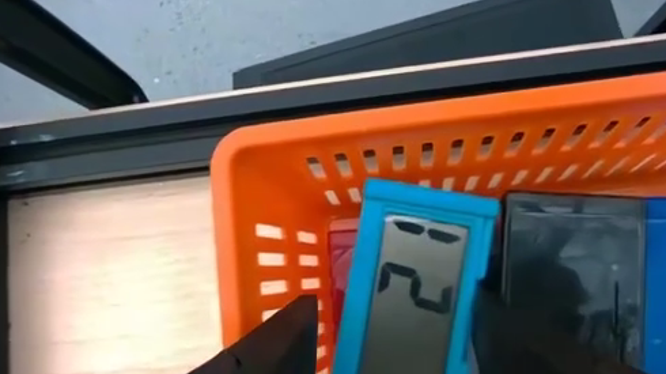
teleop check: sideways distance from claw to the grey display at (411, 310), in cm? Answer: 0.4 to the right
